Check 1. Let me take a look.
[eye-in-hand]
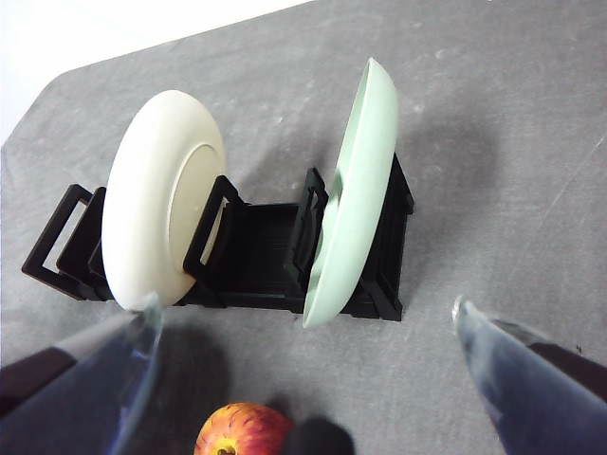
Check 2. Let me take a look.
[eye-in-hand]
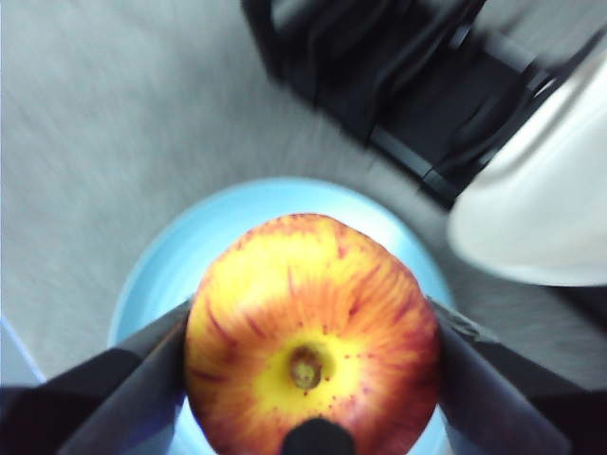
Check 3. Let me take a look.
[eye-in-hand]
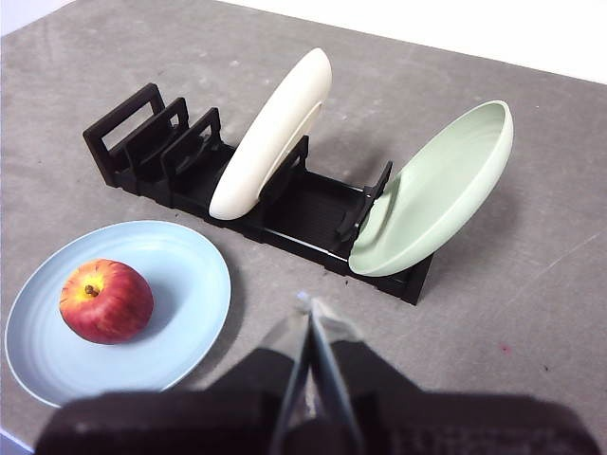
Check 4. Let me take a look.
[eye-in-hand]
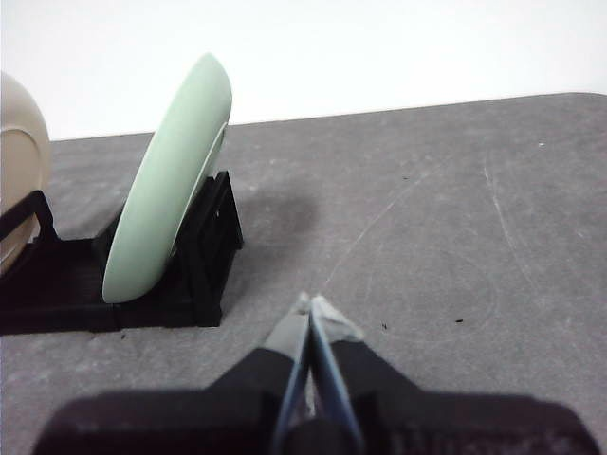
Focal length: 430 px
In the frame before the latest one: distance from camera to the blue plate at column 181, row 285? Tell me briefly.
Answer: Approximately 17.0in.
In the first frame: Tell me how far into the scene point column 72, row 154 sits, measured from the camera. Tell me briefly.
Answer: Maybe 28.4in.
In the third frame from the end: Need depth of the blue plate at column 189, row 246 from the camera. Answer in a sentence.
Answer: That's 10.8in.
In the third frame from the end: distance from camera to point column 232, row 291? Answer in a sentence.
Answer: Point column 232, row 291 sits about 3.9in away.
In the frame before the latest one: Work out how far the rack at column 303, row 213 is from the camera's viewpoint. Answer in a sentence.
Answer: It's roughly 19.7in from the lens.
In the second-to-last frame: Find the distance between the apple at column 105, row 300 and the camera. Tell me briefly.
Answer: Roughly 13.9in from the viewpoint.
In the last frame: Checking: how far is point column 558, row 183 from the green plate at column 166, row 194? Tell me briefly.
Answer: roughly 16.2in
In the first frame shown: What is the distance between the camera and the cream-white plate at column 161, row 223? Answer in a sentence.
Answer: The depth is 12.6in.
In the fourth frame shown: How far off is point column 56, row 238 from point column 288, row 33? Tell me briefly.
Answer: About 18.7in apart.
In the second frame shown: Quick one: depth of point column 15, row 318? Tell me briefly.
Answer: Somewhere near 11.7in.
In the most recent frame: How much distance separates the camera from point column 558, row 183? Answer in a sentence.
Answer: It's about 18.2in away.
